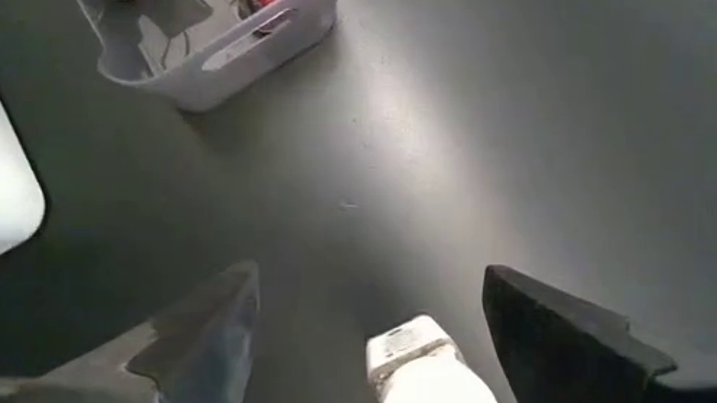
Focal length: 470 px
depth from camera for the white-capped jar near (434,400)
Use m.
0.178 m
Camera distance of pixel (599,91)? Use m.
0.305 m
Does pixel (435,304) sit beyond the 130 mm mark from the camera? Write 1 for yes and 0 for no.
1
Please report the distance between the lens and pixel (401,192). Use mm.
302 mm
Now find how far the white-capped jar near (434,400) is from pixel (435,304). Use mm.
118 mm
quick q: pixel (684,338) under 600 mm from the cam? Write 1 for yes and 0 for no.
1
